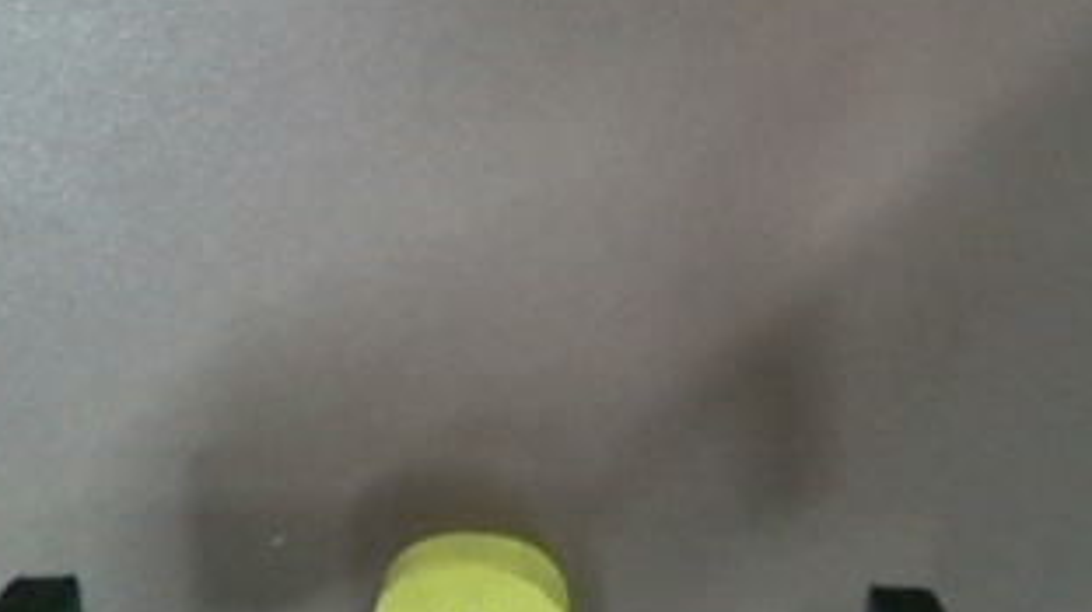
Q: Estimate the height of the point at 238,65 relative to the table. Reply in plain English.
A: Its height is 0.00 metres.
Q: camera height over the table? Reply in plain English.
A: It's 0.15 metres up.
